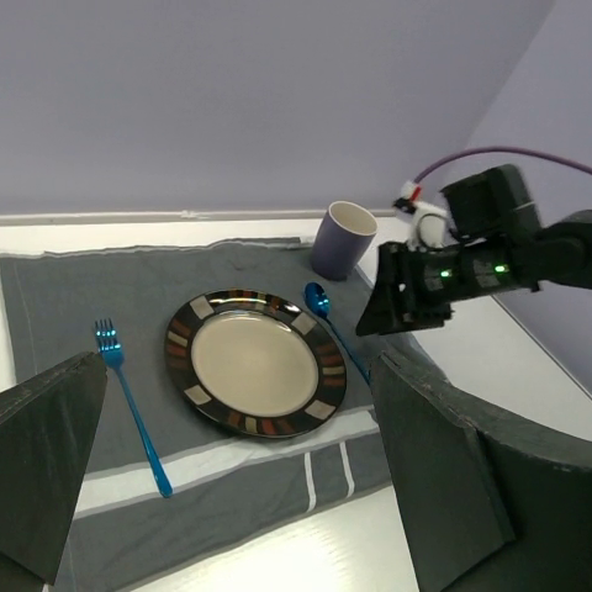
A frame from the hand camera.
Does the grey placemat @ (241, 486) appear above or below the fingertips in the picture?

The grey placemat @ (241, 486) appears below the fingertips in the picture.

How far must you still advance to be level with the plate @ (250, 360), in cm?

23.1 cm from the fingertips.

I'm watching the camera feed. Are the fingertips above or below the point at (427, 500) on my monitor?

The fingertips appear above the point at (427, 500) in the photo.

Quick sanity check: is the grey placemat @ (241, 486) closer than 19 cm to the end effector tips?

No.

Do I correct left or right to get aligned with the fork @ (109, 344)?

It's left for the fork @ (109, 344).

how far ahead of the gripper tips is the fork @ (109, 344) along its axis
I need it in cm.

22.3 cm.

